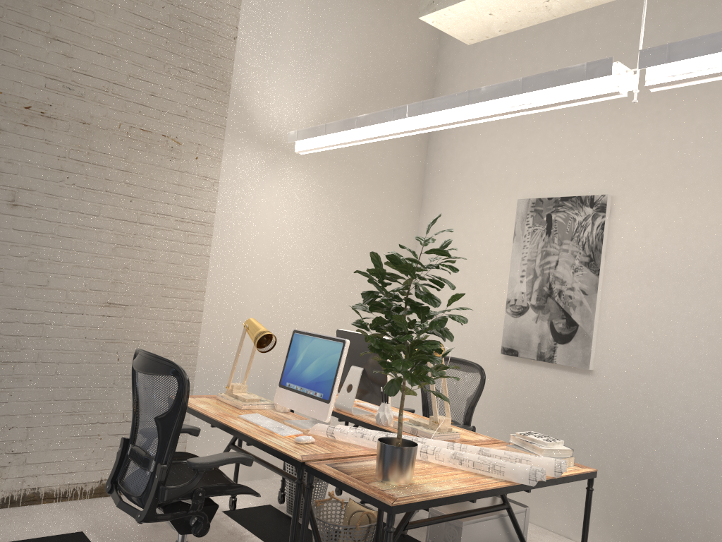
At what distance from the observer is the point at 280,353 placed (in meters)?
4.75

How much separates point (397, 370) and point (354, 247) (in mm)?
2870

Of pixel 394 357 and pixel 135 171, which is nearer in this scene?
pixel 394 357

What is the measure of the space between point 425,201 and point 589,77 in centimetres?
303

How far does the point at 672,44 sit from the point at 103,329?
134 inches

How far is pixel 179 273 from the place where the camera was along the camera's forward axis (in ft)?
13.8

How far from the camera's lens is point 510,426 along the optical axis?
183 inches

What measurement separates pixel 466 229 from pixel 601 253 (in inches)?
49.8

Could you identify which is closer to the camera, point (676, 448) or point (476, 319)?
point (676, 448)

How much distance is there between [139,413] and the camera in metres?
2.86

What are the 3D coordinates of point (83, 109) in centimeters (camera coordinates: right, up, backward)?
(-167, 103, -376)

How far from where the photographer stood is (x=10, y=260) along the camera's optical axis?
3.55m

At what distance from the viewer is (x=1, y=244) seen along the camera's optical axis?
139 inches

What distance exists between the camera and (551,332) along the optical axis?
442cm

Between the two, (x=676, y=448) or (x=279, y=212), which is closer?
(x=676, y=448)

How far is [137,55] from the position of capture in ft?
12.9

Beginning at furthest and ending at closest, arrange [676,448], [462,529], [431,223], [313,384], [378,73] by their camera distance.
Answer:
[378,73]
[676,448]
[313,384]
[462,529]
[431,223]

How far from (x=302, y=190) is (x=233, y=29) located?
4.02ft

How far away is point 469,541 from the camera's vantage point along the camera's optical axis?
9.58 ft

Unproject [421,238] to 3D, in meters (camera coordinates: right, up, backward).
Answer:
(0.25, 0.17, -2.54)

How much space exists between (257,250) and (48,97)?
1.65m

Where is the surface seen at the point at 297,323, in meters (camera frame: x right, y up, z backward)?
(-0.49, -0.33, -4.84)

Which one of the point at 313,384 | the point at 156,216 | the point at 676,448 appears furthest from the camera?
the point at 156,216
